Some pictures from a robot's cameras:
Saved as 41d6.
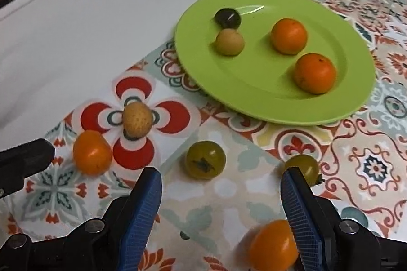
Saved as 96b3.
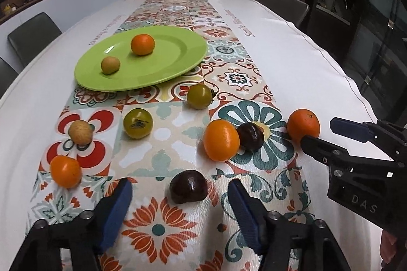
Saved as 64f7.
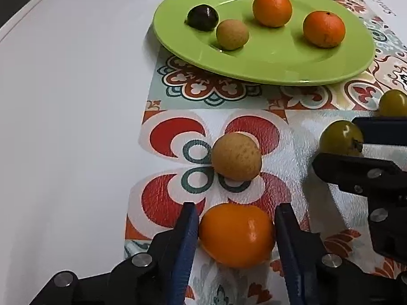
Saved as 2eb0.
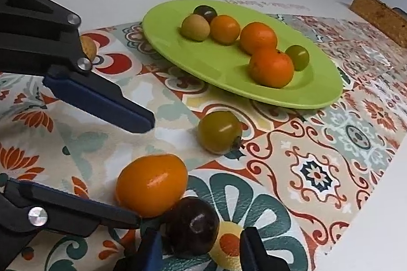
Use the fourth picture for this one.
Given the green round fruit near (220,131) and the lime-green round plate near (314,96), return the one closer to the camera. Out of the green round fruit near (220,131) and the lime-green round plate near (314,96), closest to the camera is the green round fruit.
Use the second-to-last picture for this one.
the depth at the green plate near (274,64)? The green plate near (274,64) lies at roughly 20.9cm from the camera.
